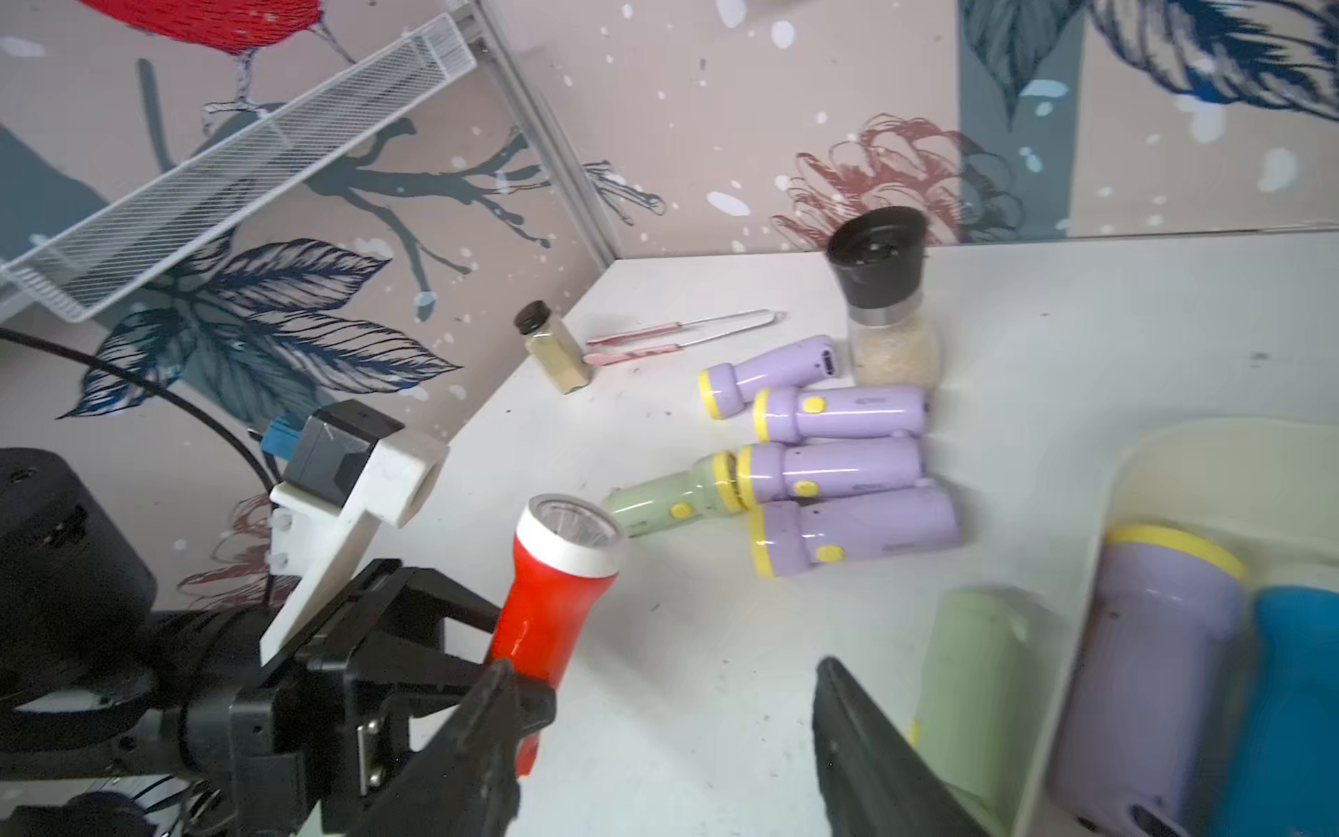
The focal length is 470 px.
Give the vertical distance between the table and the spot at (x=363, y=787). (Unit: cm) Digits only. 16.0
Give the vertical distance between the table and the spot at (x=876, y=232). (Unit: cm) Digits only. 12.1
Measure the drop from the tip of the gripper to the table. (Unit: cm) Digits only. 21.3
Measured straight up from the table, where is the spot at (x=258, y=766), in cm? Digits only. 19.4
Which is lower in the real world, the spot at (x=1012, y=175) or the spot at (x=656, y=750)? spot at (x=656, y=750)
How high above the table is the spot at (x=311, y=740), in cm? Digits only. 18.0
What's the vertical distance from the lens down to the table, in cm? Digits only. 30.6
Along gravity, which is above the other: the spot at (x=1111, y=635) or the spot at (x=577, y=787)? spot at (x=1111, y=635)
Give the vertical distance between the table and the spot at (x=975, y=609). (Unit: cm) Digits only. 3.4
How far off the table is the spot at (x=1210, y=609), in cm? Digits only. 4.0
